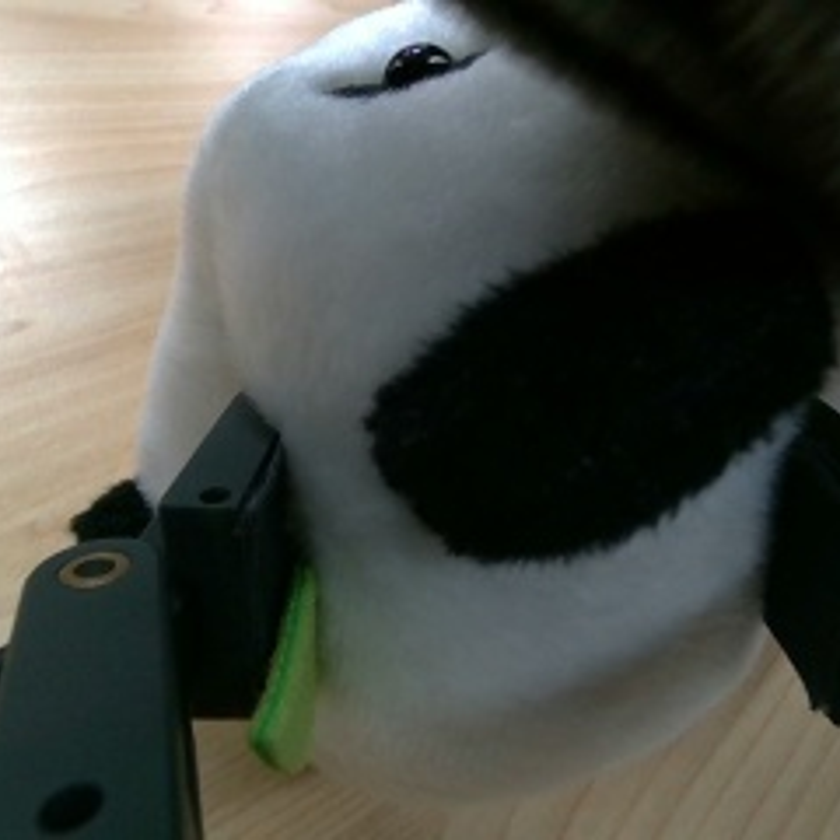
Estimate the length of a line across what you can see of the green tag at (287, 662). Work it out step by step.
Real size ≈ 2.2 cm
Opposite edges: (277, 767), (297, 568)
Size in pixels = √((297 − 277)² + (767 − 568)²) = 200 px
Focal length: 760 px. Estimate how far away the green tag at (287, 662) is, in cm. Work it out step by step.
Distance from the camera = focal length × real size / size in pixels = 760 × 2.2 / 200 = 8.4 cm
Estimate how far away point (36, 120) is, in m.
0.247
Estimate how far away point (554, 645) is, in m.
0.087
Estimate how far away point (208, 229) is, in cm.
9.5
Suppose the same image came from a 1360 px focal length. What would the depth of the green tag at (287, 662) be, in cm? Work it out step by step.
Distance from the camera = focal length × real size / size in pixels = 1360 × 2.2 / 200 = 15.0 cm
